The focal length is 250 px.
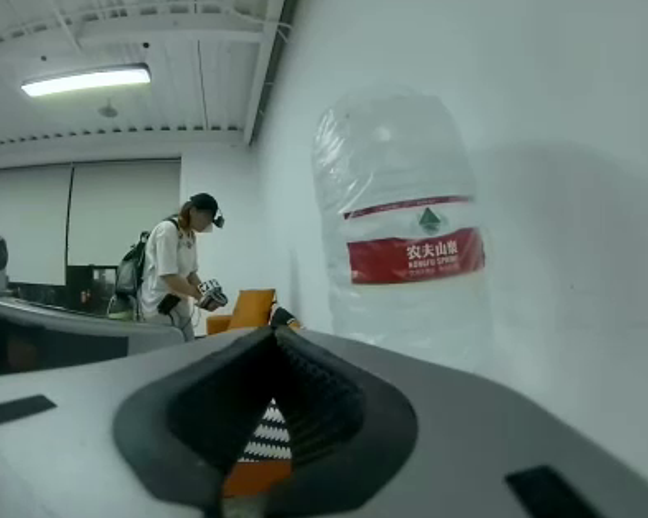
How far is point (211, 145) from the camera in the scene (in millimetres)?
2889

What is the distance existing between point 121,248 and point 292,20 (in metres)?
3.288

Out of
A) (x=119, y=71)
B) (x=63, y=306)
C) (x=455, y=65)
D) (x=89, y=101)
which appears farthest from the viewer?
(x=63, y=306)

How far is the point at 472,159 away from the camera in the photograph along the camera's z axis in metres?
0.441

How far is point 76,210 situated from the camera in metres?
2.414

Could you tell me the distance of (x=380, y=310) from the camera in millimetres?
329

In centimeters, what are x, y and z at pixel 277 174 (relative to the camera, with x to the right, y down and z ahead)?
(-39.1, -72.6, 203.4)

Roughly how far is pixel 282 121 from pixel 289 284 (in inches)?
51.64

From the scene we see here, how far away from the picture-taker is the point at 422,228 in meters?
0.299

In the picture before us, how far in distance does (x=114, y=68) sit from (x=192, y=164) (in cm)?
175.1

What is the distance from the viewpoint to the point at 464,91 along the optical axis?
1.354 ft

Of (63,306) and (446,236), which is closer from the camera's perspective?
(446,236)

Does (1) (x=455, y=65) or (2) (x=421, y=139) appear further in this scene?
(1) (x=455, y=65)

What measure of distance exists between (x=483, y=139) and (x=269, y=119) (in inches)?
89.70

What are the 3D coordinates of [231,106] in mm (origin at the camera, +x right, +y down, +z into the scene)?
(-1053, -1764, 2414)

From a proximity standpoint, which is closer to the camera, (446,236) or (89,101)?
(446,236)

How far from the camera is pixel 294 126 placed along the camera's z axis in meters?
1.510

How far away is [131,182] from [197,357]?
3780 millimetres

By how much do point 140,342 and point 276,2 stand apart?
1886 mm

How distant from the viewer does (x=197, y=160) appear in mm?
2834

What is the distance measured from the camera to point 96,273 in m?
2.238

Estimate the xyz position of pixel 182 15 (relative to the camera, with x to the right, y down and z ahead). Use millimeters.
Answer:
(-971, -1708, 1060)

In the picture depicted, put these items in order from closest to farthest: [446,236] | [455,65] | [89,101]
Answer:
1. [446,236]
2. [455,65]
3. [89,101]
